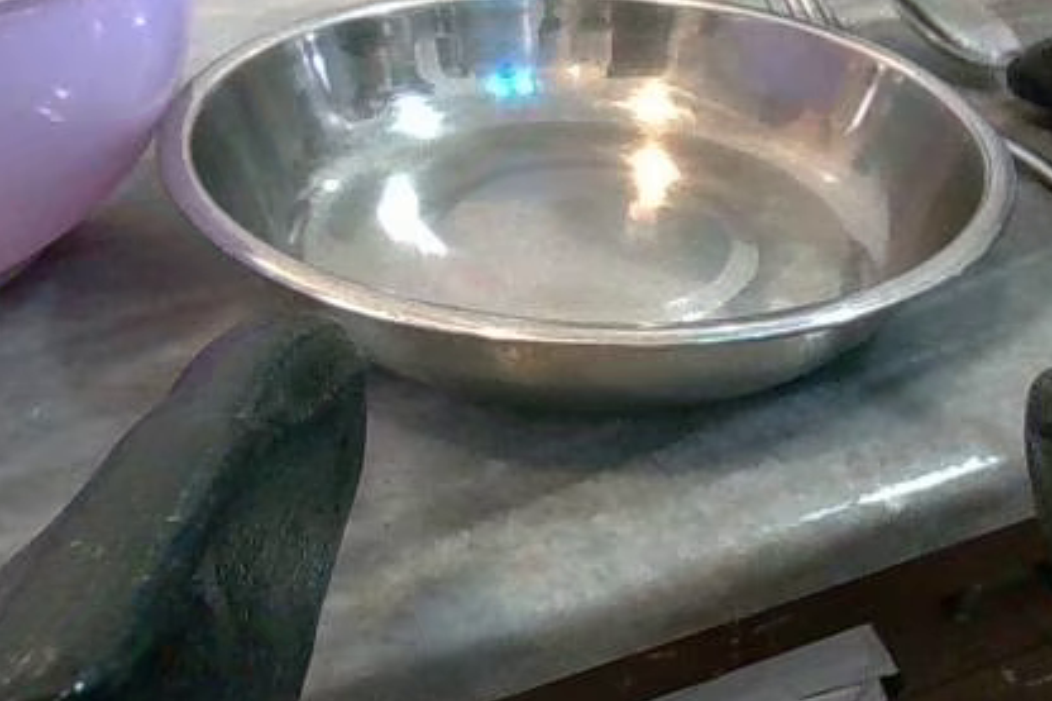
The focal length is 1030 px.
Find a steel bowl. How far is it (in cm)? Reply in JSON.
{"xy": [575, 196], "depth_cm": 23.3}
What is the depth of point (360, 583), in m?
0.144
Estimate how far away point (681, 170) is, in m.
0.240
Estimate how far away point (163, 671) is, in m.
0.060
